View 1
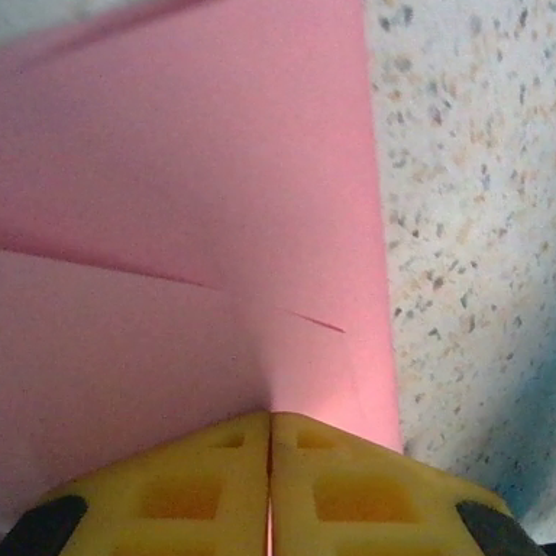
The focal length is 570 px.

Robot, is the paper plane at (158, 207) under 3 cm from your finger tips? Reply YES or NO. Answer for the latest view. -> NO.
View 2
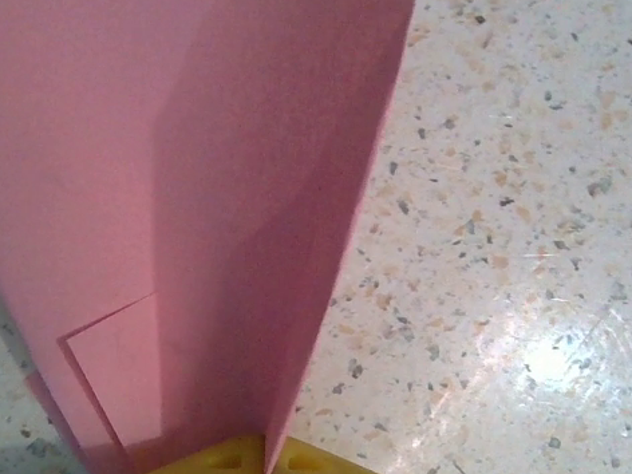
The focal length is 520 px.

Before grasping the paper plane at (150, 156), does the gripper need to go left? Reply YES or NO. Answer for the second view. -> YES.
